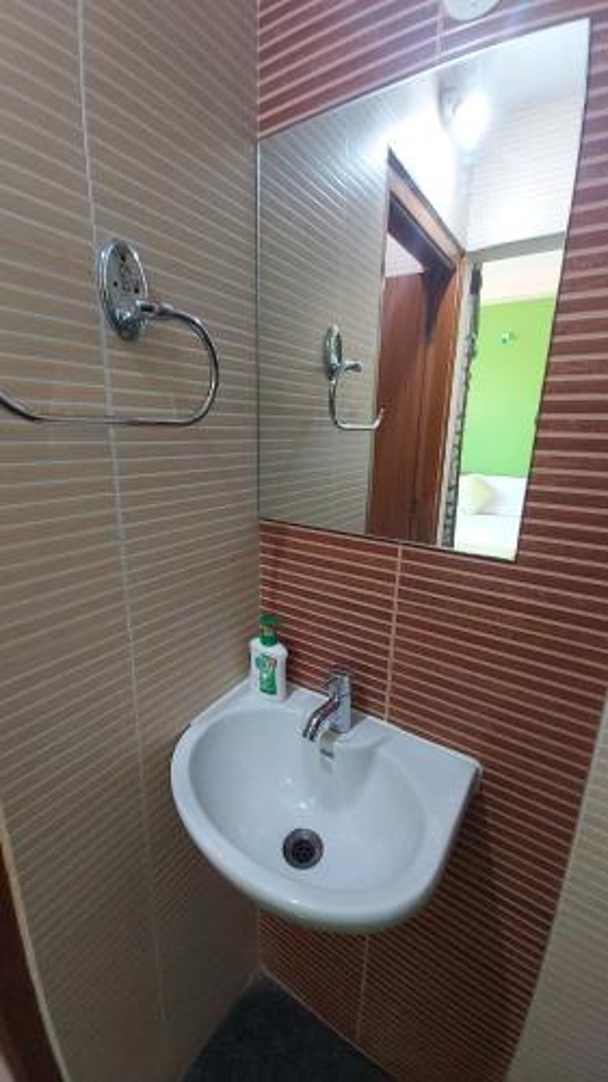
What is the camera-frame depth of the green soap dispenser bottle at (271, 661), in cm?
95.6
